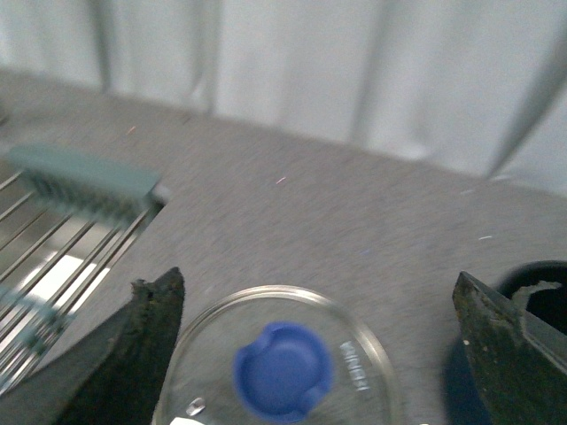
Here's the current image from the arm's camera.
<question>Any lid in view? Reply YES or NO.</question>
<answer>YES</answer>
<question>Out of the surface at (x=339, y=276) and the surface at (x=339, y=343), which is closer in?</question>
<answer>surface at (x=339, y=343)</answer>
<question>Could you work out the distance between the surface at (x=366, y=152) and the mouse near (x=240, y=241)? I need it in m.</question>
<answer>not in view</answer>
